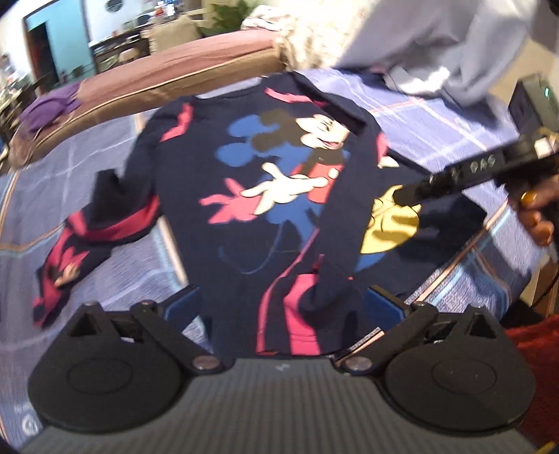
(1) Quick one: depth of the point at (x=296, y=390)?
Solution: 5.0 cm
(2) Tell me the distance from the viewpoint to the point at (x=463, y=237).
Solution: 27.0 cm
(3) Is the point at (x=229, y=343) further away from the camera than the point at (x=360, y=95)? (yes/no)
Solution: no
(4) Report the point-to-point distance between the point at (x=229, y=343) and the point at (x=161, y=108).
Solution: 42.9 cm
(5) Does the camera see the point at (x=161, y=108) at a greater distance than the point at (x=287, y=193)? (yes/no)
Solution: yes
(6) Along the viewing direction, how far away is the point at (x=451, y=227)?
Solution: 28.0 cm
